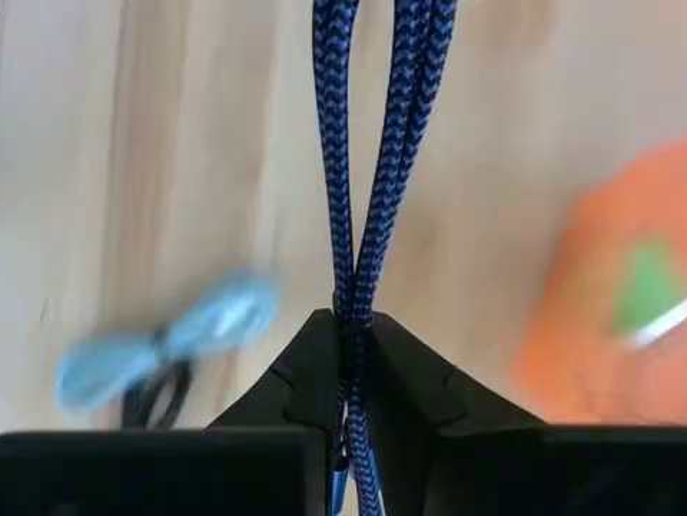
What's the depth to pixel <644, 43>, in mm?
229 millimetres.
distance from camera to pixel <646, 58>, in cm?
22.8 centimetres.
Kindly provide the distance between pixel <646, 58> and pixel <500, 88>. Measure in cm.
7.1 centimetres.
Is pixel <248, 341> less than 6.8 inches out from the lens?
Nope.
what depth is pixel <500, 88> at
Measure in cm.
22.5 centimetres.
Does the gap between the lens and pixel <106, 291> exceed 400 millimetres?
Nope.
